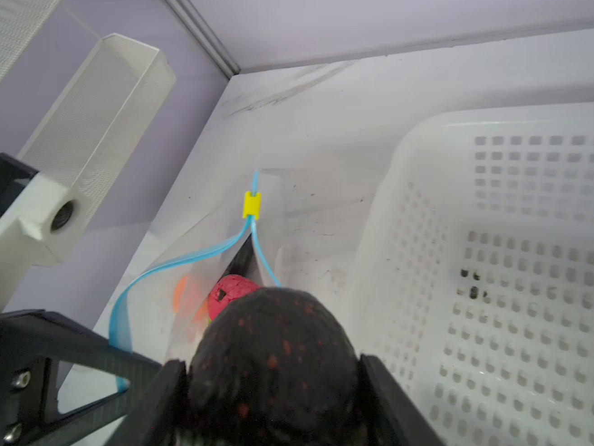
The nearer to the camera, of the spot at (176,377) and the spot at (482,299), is the spot at (176,377).
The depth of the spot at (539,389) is 25 centimetres.
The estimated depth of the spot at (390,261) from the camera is 24 centimetres.
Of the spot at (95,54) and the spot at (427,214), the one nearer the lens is the spot at (427,214).
